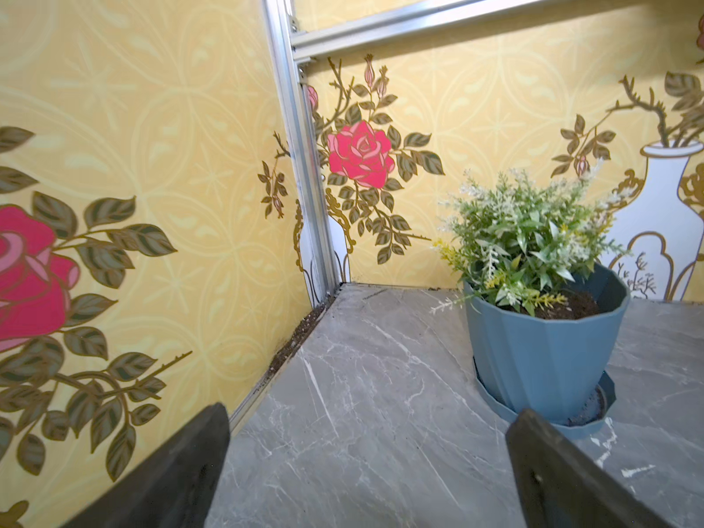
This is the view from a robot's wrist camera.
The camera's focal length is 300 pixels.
* **point (572, 68) camera depth:** 0.378 m
* **viewer distance to point (247, 448):** 0.319 m
* **point (544, 163) observed depth:** 0.430 m
